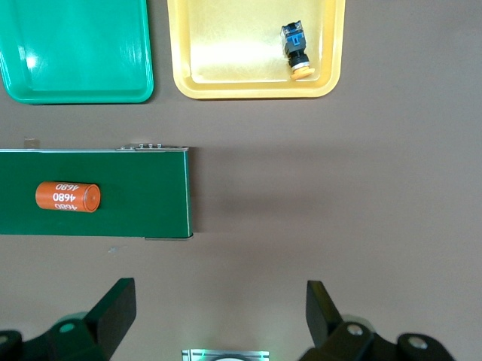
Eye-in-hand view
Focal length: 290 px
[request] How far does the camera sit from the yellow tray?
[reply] Approximately 478 millimetres.
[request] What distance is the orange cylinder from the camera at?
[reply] Maybe 458 millimetres.
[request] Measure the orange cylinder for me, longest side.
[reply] around 98 millimetres
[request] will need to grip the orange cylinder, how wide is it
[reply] About 43 millimetres, judging by the image.
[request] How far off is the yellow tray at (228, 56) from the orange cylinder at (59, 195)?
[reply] My estimate is 353 millimetres.
